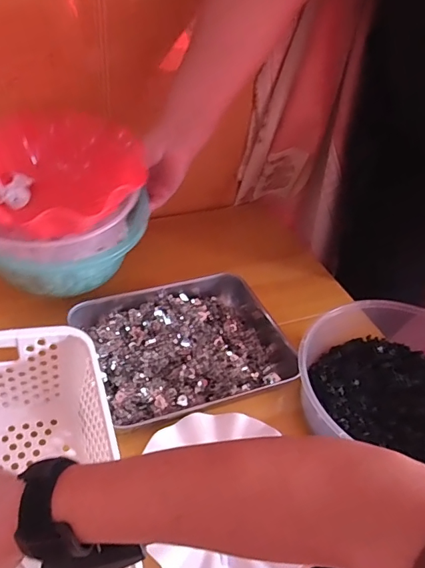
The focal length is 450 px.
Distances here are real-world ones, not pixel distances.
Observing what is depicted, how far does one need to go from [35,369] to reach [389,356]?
437 mm

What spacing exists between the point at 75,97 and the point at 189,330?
1.140ft

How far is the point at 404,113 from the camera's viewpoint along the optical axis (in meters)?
0.65

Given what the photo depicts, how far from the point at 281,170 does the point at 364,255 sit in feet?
0.67

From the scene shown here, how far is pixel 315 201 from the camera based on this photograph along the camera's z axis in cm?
84.3

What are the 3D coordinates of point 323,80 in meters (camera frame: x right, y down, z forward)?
(0.153, -0.280, 0.728)

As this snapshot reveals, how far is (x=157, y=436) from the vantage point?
0.47 metres

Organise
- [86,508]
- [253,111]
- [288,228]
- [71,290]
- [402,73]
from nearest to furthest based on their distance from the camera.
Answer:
[86,508] < [71,290] < [402,73] < [253,111] < [288,228]

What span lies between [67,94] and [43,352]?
37.8cm

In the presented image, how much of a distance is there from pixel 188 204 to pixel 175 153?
0.29 meters

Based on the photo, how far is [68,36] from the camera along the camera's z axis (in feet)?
2.02

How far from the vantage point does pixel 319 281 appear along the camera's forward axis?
74.6 cm

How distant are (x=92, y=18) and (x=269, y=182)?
0.38m

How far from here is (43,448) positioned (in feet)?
1.45

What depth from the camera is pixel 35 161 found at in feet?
2.04

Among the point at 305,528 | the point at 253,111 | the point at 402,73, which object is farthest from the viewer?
the point at 253,111

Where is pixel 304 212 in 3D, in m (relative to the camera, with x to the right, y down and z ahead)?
(0.160, -0.118, 0.866)

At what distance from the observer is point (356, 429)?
20.04 inches

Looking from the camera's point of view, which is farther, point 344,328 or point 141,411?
point 344,328

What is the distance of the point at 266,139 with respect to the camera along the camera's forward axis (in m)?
0.80

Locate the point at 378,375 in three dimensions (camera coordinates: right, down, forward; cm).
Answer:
(20.6, 11.8, 57.7)

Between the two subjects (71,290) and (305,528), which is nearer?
(305,528)

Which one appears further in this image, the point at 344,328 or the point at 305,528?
the point at 344,328
